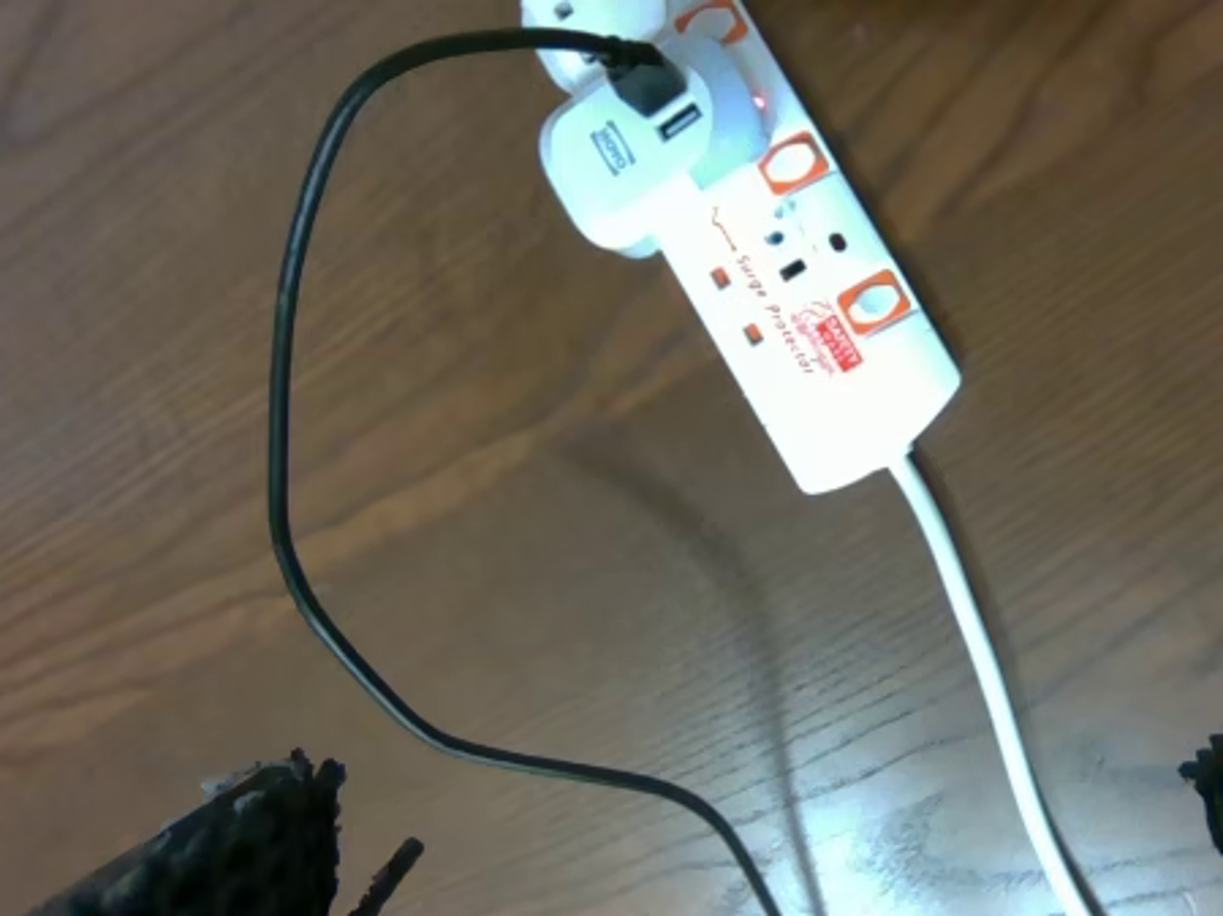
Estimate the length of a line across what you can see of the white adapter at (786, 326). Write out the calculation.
Physical size: about 13.2 cm
Endpoints: (657, 111), (874, 472)
Apparent size = sqrt((874 - 657)^2 + (472 - 111)^2) = 421 px
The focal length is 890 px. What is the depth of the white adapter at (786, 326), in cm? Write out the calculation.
Distance = focal length * physical size / apparent size = 890 * 13.2 / 421 = 27.9 cm
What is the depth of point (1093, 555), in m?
0.306
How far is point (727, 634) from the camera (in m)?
0.336
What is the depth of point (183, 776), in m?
0.393
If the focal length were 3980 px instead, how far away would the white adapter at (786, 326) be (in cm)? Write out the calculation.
Distance = focal length * physical size / apparent size = 3980 * 13.2 / 421 = 124.8 cm
